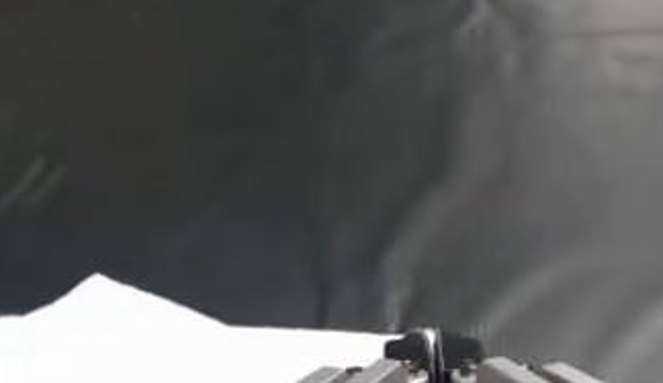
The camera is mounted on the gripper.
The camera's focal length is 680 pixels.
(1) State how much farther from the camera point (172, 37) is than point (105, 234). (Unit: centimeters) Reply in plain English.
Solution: About 13.9 centimeters further away.
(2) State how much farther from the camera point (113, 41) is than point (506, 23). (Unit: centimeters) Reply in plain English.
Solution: About 10.1 centimeters further away.
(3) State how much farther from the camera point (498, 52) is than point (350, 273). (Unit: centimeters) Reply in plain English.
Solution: About 8.9 centimeters further away.
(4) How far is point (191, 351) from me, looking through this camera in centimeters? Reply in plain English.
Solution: Approximately 25.4 centimeters.
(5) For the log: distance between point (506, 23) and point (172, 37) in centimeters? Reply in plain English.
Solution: ~22.2 centimeters
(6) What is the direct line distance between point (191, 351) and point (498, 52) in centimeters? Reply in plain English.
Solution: Approximately 22.0 centimeters.
